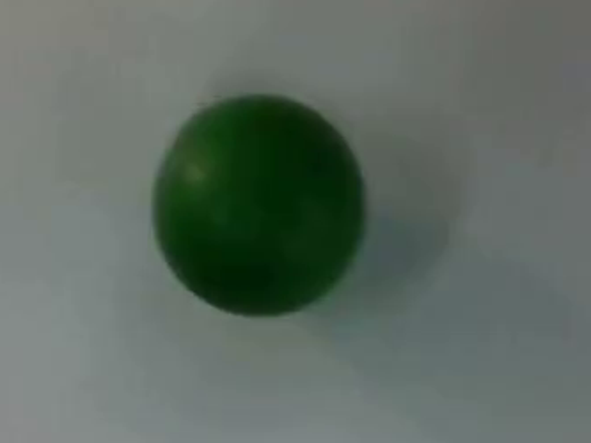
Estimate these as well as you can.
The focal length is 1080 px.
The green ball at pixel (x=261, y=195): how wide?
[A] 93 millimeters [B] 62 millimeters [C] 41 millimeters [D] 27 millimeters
C
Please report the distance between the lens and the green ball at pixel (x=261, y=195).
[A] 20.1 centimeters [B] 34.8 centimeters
A
